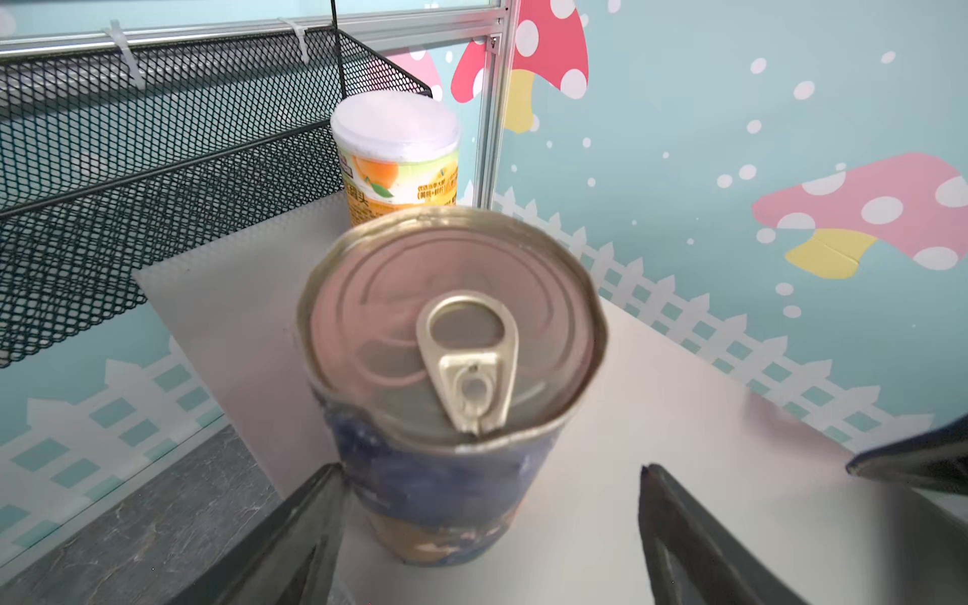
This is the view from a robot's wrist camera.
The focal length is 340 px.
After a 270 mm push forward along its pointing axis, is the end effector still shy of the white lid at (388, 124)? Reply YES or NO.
NO.
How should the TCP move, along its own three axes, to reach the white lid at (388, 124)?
Left: 2.2 in / up: 3.2 in / forward: 5.9 in.
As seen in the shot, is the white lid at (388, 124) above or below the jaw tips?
Above.
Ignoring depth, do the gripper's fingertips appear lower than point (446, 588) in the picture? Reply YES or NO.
NO.
